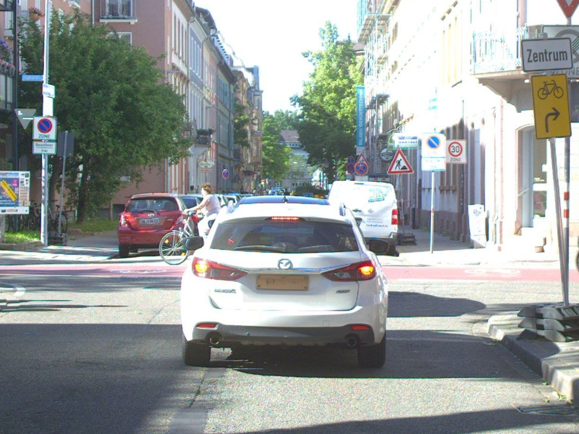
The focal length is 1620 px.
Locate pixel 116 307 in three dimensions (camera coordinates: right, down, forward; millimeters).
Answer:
(-2233, 1159, 20958)

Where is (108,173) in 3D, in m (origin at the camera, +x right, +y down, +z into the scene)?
(-6.73, -1.60, 60.45)

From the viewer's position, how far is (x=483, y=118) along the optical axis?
47.8 metres

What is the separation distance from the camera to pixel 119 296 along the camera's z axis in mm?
22623

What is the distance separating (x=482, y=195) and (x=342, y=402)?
35825mm

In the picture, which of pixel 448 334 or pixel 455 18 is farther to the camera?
pixel 455 18

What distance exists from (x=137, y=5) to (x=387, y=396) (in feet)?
219

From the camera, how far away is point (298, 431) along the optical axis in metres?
10.7

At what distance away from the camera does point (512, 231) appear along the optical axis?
3942 centimetres

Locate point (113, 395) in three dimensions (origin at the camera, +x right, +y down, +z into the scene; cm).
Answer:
(-137, 137, 1258)

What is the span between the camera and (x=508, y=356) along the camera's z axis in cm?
1596

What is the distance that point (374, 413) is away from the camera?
11634 mm

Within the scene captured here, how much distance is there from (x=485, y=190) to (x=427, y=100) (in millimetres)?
24846

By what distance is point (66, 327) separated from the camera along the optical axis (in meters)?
18.5

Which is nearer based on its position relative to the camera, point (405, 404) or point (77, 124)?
point (405, 404)

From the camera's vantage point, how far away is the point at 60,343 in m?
16.8

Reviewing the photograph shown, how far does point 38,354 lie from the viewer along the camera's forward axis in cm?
1580

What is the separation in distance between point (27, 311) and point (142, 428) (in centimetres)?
984

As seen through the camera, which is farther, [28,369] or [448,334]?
[448,334]

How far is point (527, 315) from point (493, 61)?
2470 centimetres

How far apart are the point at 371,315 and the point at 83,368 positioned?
9.04 ft

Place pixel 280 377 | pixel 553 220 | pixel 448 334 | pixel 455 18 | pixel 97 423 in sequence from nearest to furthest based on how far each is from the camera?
pixel 97 423 → pixel 280 377 → pixel 448 334 → pixel 553 220 → pixel 455 18

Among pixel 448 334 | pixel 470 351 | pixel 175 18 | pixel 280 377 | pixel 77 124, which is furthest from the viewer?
pixel 175 18
